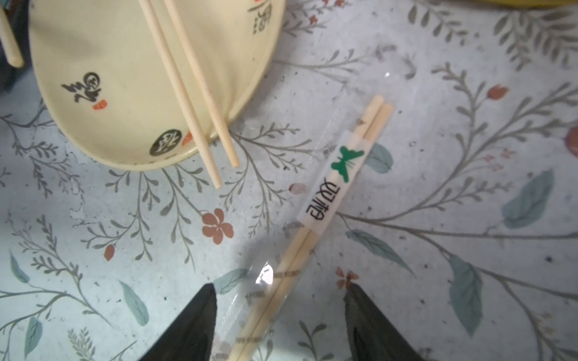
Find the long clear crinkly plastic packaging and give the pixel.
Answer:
(332,188)

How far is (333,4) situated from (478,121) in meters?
0.078

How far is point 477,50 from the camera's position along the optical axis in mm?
87

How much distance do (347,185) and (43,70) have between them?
0.177 metres

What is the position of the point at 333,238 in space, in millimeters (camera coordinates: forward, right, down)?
(101, 21, 25)

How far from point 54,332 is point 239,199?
167 millimetres

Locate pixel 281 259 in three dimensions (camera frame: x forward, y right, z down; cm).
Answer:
(10.7, -0.4, 3.7)

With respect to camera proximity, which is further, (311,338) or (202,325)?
(311,338)

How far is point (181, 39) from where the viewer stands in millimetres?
88

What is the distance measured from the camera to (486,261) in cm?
8.9

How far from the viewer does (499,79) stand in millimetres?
86

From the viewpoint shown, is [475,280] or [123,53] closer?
[475,280]

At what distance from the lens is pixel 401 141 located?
9.3 centimetres

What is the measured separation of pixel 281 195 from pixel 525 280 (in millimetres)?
101

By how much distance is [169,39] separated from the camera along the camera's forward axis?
0.113 m

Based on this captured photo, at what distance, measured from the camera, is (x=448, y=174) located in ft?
0.296

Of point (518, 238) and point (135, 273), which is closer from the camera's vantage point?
point (518, 238)

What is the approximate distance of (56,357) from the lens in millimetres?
143
